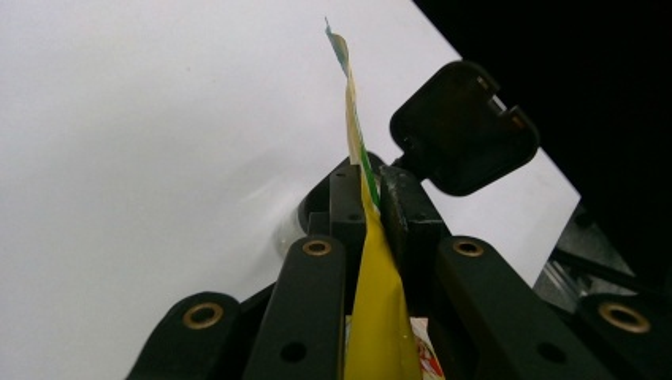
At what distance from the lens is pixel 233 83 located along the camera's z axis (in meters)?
0.30

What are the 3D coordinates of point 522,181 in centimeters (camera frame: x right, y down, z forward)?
(22.5, -0.9, 40.8)

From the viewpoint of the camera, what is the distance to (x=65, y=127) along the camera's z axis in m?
0.24

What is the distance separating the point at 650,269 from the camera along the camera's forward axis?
3.886 ft

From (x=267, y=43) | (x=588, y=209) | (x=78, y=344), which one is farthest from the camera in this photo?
(x=588, y=209)

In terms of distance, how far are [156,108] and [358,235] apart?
246 mm

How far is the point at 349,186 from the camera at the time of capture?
111 millimetres

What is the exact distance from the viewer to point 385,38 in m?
0.40

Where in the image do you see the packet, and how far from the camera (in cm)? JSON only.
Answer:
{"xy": [373, 301], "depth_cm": 7.6}

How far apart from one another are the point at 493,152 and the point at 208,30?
0.27 metres

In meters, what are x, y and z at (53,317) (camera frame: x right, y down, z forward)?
(-0.168, 0.077, 0.203)

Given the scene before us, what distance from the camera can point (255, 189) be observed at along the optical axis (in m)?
0.28

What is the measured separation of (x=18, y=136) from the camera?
0.23 metres

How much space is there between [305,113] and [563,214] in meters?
0.34

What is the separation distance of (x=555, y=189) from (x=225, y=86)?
40.4 centimetres

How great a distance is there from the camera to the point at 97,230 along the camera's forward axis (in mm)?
227

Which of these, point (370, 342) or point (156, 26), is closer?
point (370, 342)

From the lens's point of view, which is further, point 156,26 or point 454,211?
point 454,211
